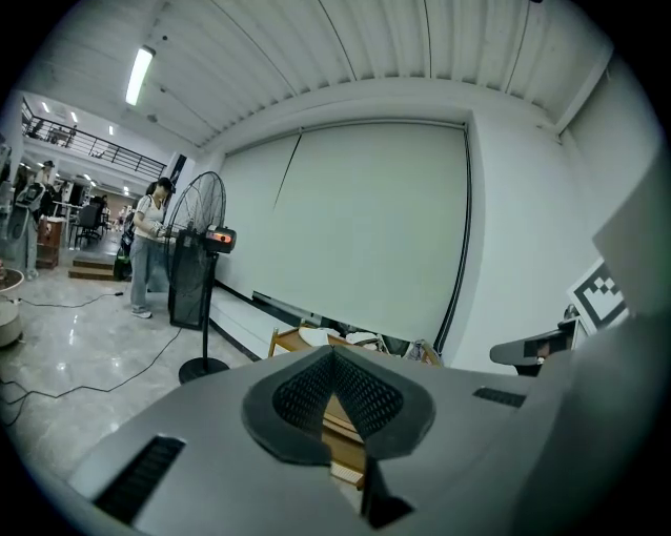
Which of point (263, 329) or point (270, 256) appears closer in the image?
point (263, 329)

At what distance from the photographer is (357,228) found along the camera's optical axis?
122.9cm

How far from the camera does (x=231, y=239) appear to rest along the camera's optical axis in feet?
2.886

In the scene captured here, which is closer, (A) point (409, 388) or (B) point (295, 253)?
(A) point (409, 388)

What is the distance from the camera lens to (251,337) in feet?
4.196

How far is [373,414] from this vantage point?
65 mm

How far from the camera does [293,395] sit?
67mm

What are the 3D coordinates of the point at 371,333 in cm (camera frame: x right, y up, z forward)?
(26.8, -48.4, 110.1)

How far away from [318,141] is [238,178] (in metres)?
1.328

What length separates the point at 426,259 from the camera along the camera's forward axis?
1052 mm

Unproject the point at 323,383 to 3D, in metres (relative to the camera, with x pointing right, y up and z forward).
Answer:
(-0.008, -0.077, 0.091)

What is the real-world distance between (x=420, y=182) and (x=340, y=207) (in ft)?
2.253

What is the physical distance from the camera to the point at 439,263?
102.0 cm

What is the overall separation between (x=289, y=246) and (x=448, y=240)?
4.316ft

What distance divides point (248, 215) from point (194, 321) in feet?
4.494

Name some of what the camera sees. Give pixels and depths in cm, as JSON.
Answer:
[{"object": "rack", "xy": [289, 341], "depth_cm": 66.8}]

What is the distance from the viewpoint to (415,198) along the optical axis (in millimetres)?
1095

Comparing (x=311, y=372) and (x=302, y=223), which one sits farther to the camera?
(x=302, y=223)
